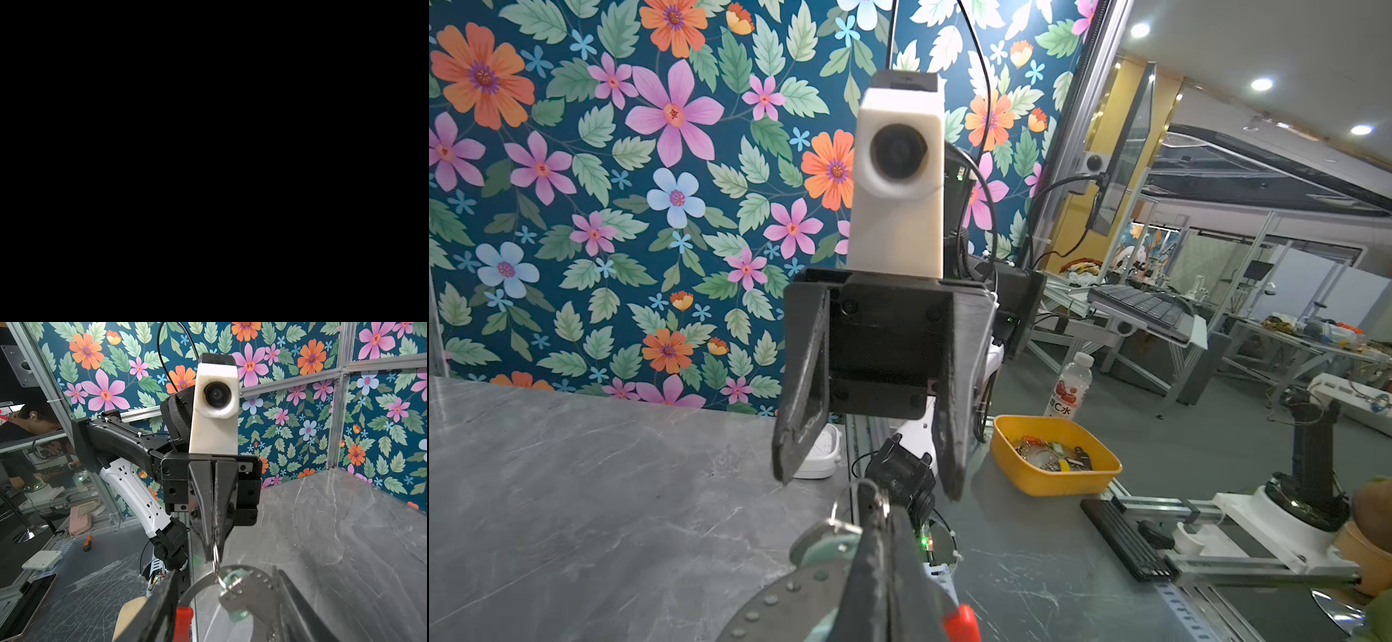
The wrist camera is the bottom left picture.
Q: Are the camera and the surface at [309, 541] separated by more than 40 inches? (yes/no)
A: No.
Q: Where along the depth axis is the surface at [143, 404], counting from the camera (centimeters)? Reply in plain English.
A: The surface at [143, 404] lies at roughly 64.5 centimeters from the camera.
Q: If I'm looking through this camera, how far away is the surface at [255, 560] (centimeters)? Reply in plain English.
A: The camera is separated from the surface at [255, 560] by 51.1 centimeters.
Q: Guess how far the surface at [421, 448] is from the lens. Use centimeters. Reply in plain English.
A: The surface at [421, 448] is at a depth of 50.0 centimeters.
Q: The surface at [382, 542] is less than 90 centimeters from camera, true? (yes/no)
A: Yes.
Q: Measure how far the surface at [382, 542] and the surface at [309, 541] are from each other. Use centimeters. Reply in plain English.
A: A string stretched from the surface at [382, 542] to the surface at [309, 541] would measure 18.2 centimeters.
